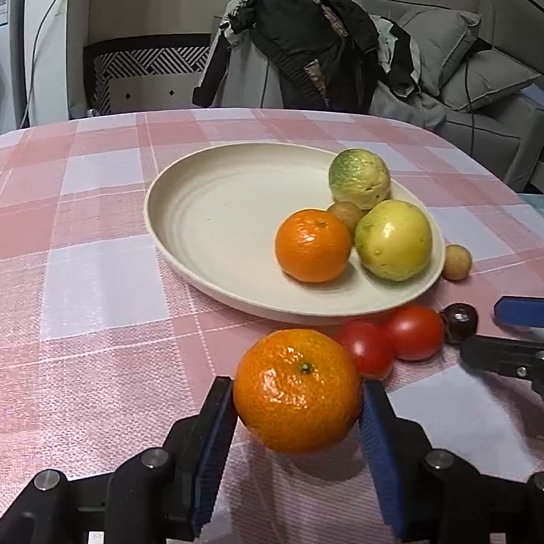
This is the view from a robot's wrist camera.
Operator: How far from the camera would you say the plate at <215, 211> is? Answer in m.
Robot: 0.253
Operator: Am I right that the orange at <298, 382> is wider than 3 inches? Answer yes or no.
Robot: no
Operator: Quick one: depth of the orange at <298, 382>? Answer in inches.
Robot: 4.1
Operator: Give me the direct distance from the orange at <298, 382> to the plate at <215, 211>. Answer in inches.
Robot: 7.0
